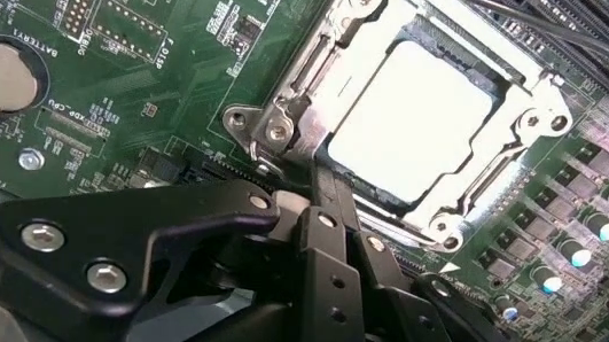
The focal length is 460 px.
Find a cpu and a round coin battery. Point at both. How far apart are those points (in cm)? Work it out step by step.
Cpu: pixel (414, 125), depth ≈ 14.5 cm
Round coin battery: pixel (2, 77), depth ≈ 13.1 cm
Gap across the image ≈ 12.4 cm
Depth gap = 14.5 − 13.1 = 1.4 cm
Straight-line distance = √(gap across the image² + depth gap²) = √(12.4² + 1.4²) = 12.5 cm
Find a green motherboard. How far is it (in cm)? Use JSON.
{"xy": [176, 44], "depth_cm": 13.6}
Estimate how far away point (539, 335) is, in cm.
20.6
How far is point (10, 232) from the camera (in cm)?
7.2
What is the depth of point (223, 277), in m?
0.110
